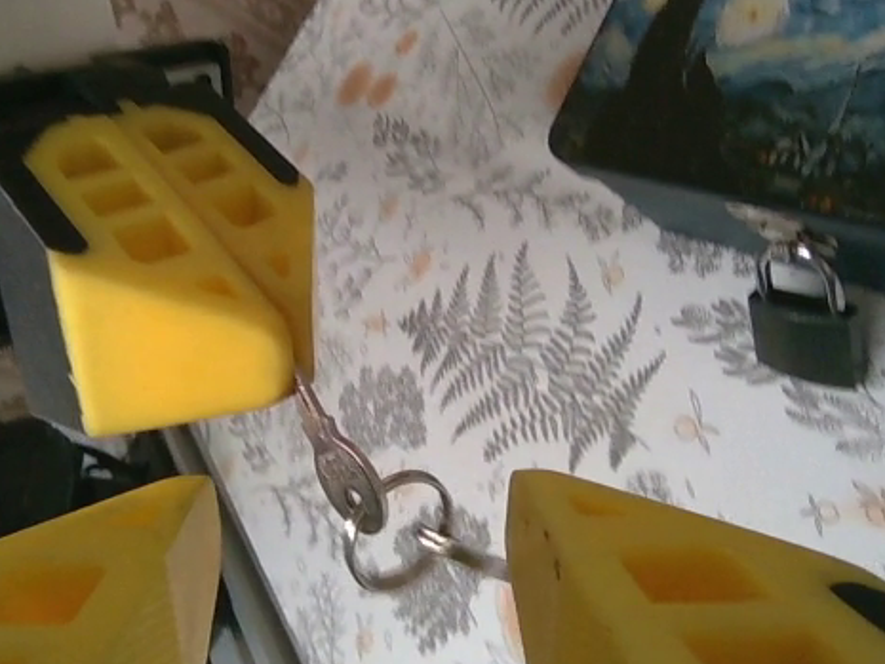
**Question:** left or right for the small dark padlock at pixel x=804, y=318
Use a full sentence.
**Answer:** With the gripper as reference, the small dark padlock at pixel x=804, y=318 sits to the right.

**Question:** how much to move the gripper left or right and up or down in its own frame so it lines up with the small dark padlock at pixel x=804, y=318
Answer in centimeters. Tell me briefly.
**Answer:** You'd move 14.0 centimeters to the right and 5.2 centimeters down.

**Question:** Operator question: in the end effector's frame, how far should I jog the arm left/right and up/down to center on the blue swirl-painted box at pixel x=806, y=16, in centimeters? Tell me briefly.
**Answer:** Move 13.4 centimeters to the right and 3.5 centimeters up.

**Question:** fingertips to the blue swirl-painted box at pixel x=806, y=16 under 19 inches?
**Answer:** Yes.

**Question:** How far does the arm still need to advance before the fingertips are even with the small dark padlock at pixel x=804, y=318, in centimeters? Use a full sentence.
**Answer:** The small dark padlock at pixel x=804, y=318 lies ahead of the gripper tips, along the gripper axis, by 12.5 centimeters.

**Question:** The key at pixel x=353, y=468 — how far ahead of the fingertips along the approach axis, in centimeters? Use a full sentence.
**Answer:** The key at pixel x=353, y=468 lies ahead of the gripper tips, along the gripper axis, by 1.9 centimeters.

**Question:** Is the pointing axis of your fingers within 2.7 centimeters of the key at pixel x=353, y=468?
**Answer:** Yes.

